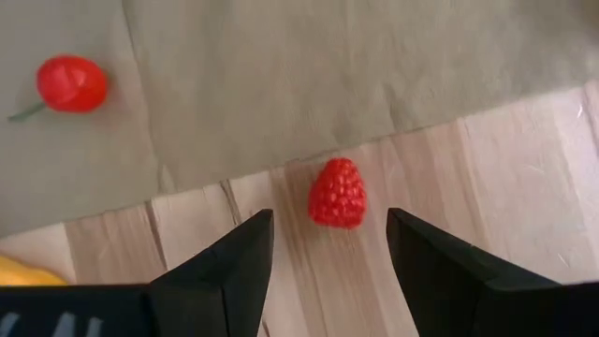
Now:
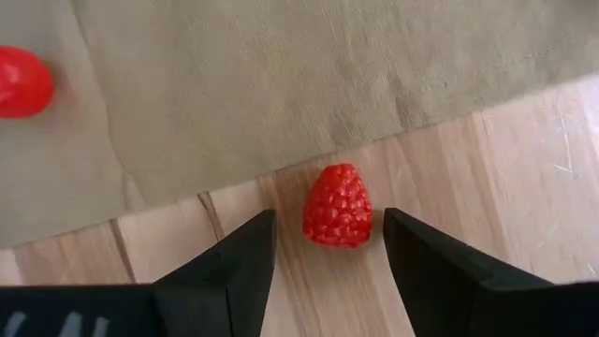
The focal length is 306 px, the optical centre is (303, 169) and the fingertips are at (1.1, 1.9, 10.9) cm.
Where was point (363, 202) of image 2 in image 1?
[358, 190]
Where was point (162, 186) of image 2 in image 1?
[190, 174]
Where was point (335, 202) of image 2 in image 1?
[334, 189]
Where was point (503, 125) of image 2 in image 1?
[483, 131]
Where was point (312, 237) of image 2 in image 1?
[314, 217]
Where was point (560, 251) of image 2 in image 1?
[534, 243]
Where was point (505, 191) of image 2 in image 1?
[485, 188]
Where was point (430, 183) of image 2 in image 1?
[419, 179]
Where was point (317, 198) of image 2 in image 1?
[320, 186]
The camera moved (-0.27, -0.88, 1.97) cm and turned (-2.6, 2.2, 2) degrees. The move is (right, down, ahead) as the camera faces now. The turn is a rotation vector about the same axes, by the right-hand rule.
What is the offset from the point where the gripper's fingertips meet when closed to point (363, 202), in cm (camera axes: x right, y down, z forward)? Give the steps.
In image 1: (358, 190)
Lens distortion: small
With the camera's turn undone = (358, 190) rotated by (2.6, -2.2, -2) degrees = (346, 174)
Shift in y = 174 - 202 = -28 px
Pixels from centre = 174 - 169 = 5 px
Depth = (focal length * move down - pixels from centre * move ahead) / shift = (306 * (-0.88) - 5 * 1.97) / (-28) = (-269.28 - 9.85) / (-28) = -279.13 / (-28) = 10.0 cm
Right of the camera = (x - centre x) * depth / focal length = (363 - 303) * 10.0 / 306 = 2.0 cm
Down from the camera = (y - centre y) * depth / focal length = (202 - 169) * 10.0 / 306 = 1.1 cm
Offset = (right, down, depth) - fingertips = (2.0, 1.1, 10.0) - (1.1, 1.9, 10.9) = (0.9, -0.8, -0.9) cm
Is that point where the fingertips would close? maybe
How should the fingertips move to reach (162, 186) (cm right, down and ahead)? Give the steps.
In image 1: (190, 174)
Lens distortion: small
With the camera's turn undone = (190, 174) rotated by (2.6, -2.2, -2) degrees = (176, 164)
Shift in y = 164 - 186 = -22 px
Pixels from centre = 164 - 169 = -5 px
Depth = (focal length * move down - pixels from centre * move ahead) / shift = (306 * (-0.88) - (-5) * 1.97) / (-22) = (-269.28 - (-9.85)) / (-22) = -259.43 / (-22) = 11.8 cm
Right of the camera = (x - centre x) * depth / focal length = (162 - 303) * 11.8 / 306 = -5.4 cm
Down from the camera = (y - centre y) * depth / focal length = (186 - 169) * 11.8 / 306 = 0.7 cm
Offset = (right, down, depth) - fingertips = (-5.4, 0.7, 11.8) - (1.1, 1.9, 10.9) = (-6.5, -1.2, 0.9) cm
Is that point where the fingertips would close? no
